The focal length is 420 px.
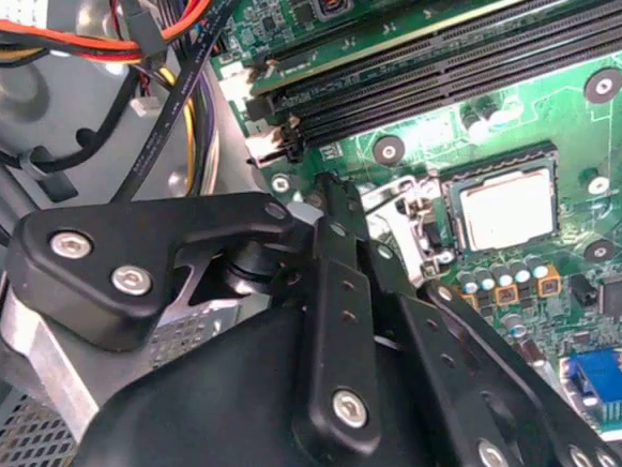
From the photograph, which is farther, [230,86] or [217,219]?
[230,86]

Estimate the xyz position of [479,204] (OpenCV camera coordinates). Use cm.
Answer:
(6.5, -1.2, 16.6)

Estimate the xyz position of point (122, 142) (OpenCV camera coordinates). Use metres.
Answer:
(-0.079, -0.038, 0.175)

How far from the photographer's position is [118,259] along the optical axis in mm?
75

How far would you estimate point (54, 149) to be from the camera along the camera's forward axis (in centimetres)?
17.5

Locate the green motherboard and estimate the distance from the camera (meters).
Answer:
(560, 115), 0.152 meters

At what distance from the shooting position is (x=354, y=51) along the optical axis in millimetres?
111

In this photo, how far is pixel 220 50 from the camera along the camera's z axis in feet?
0.44

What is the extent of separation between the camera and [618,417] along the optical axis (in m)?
0.20

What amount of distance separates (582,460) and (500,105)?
4.45 inches

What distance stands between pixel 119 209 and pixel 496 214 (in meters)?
0.14

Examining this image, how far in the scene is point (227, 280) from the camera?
0.11m

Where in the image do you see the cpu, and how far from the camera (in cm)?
(506, 209), 16.7 cm

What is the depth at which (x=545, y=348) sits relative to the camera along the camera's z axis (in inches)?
8.74

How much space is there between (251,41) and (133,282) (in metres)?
0.10

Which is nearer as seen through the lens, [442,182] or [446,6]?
[446,6]

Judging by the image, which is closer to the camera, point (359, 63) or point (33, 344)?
point (33, 344)

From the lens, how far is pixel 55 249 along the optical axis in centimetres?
7.0

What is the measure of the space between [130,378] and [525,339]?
0.21 m
